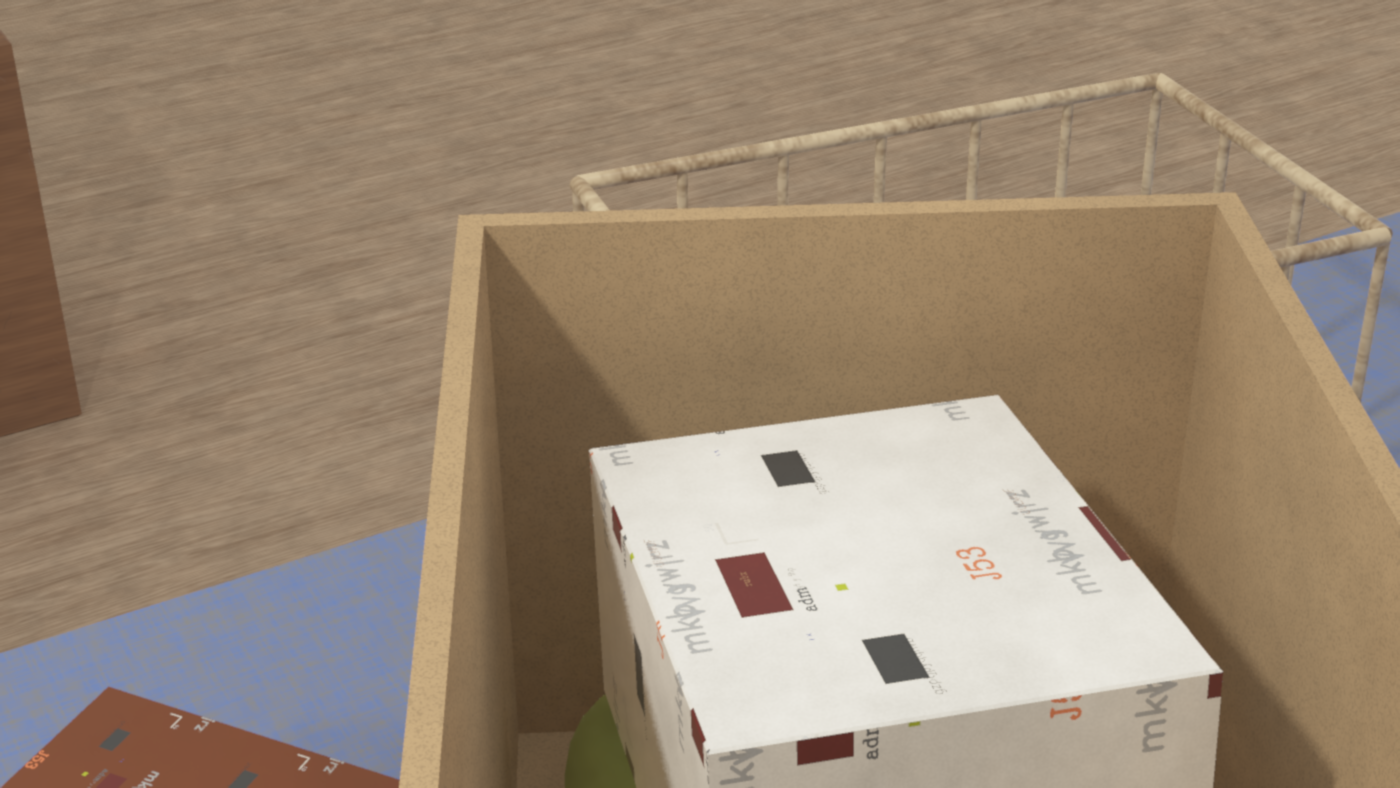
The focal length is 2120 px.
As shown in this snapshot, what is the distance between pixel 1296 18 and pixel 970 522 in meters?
3.217

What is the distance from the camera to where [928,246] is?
708 mm

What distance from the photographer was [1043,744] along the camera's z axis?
55.0cm

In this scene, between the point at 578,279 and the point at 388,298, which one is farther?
the point at 388,298

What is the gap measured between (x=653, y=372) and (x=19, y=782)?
247 millimetres

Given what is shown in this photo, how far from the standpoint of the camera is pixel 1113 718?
552mm

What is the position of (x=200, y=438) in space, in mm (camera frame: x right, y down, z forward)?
(-595, 53, 2528)

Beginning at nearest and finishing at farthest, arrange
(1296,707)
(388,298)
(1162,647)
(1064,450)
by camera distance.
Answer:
(1162,647) → (1296,707) → (1064,450) → (388,298)

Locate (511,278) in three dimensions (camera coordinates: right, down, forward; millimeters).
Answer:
(-63, -38, 707)

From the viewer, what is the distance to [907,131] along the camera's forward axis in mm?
920

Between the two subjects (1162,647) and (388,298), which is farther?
(388,298)

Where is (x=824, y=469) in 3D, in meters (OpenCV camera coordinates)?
(0.039, 0.023, 0.659)

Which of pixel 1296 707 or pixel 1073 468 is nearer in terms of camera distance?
pixel 1296 707

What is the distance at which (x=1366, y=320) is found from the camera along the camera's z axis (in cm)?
84.9

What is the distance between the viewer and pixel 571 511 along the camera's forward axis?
2.485ft

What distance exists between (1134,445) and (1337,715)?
17.1 cm

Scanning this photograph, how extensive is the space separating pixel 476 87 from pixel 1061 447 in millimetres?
2744

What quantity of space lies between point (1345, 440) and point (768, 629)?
0.552 feet

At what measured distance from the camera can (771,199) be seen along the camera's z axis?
10.027ft

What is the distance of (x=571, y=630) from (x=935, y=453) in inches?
7.23

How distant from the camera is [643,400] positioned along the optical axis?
2.410 ft

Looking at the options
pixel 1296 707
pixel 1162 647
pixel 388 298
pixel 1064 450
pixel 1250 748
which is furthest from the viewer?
pixel 388 298

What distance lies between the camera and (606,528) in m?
0.660
